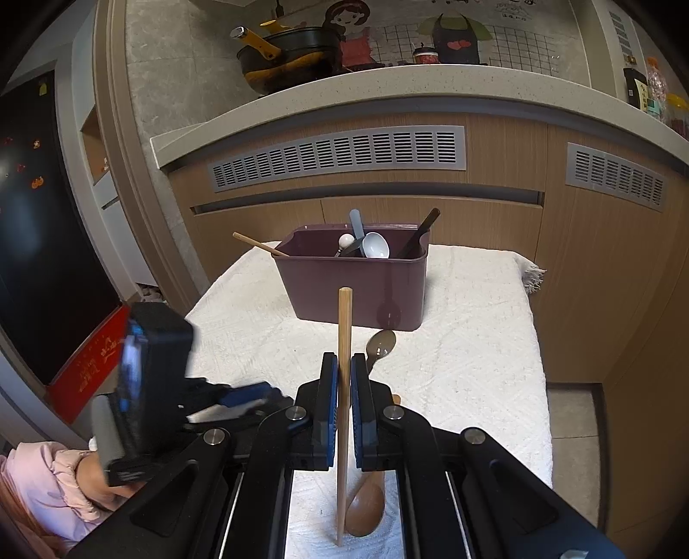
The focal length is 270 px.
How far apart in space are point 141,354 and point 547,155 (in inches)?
21.81

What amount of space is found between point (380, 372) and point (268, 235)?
1.572 ft

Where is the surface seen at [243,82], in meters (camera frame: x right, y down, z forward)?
(-0.414, -0.878, 0.795)

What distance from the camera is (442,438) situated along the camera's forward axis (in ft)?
0.226

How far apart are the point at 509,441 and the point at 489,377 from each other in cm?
7.8

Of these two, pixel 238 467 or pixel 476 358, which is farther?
pixel 476 358

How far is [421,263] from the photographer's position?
26.5cm

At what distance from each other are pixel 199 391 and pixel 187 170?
2.158 ft

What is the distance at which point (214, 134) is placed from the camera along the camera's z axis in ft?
1.550

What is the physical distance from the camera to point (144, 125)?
0.490m

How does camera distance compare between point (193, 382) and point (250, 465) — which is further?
point (193, 382)

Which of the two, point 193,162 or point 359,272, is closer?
point 359,272

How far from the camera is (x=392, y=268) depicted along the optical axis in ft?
0.898

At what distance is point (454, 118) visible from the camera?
33.8 centimetres

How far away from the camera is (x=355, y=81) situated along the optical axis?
1.087 ft

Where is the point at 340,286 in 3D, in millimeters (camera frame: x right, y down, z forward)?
(-3, -6, 313)

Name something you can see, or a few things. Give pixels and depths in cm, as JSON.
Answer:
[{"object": "pale speckled countertop", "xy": [388, 86], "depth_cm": 32.3}, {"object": "plum-coloured plastic bin", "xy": [351, 280], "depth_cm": 30.1}, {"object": "white textured cloth", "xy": [474, 344], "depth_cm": 28.5}, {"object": "bamboo chopstick", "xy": [345, 323], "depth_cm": 12.2}, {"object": "wooden spoon", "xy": [365, 508], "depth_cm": 16.3}, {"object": "white spoon", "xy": [376, 246], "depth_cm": 33.4}]

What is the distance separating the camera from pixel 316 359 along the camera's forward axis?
0.313 metres
